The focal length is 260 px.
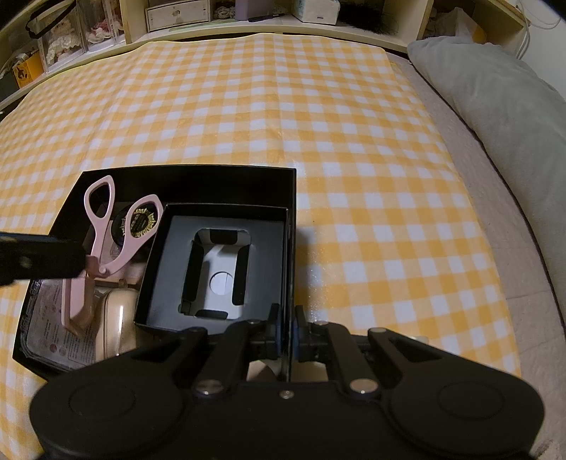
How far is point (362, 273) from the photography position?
0.725 ft

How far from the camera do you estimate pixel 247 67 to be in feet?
1.207

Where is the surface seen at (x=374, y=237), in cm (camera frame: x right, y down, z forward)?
(8.0, -0.7, 24.0)

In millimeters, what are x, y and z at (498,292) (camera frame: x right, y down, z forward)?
(229, 52, 219)

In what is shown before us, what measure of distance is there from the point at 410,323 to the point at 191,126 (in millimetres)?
332

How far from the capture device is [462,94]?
0.338 metres

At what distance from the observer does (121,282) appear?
184 mm

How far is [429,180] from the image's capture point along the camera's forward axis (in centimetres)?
28.1

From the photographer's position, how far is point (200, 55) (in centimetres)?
38.8

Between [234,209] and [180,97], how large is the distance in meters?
0.266

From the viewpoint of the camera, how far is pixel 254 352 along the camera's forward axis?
8.7 centimetres

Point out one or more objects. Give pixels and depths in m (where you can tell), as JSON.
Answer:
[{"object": "cream case", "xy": [117, 329], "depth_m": 0.140}, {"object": "grey insert", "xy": [219, 269], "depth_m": 0.202}, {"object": "open black box", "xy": [293, 198]}, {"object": "printed packet", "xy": [53, 318]}, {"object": "yellow checked cloth", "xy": [283, 106], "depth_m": 0.321}, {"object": "grey pillow", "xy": [495, 117], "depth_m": 0.290}]

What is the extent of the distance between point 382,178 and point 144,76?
1.440 ft

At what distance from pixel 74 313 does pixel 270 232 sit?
0.159 m

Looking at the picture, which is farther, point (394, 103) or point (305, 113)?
point (394, 103)

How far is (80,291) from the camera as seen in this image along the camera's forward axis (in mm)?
137

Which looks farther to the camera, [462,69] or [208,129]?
[462,69]

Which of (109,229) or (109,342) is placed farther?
(109,229)
